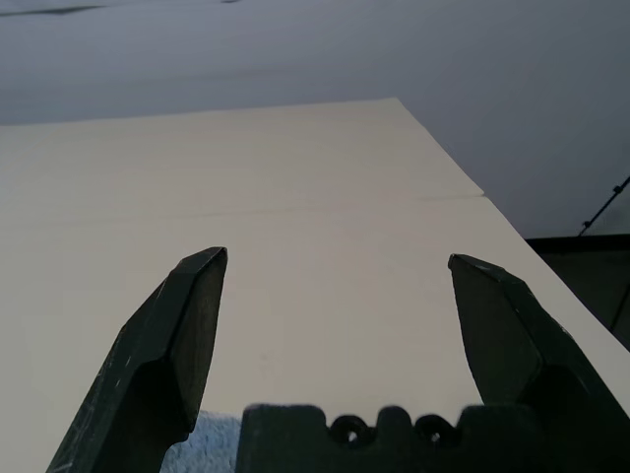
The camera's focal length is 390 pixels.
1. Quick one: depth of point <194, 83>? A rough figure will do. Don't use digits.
thirty-three inches
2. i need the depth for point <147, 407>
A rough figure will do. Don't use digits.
three inches
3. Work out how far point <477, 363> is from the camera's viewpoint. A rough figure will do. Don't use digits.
four inches
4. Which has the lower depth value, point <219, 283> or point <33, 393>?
point <219, 283>
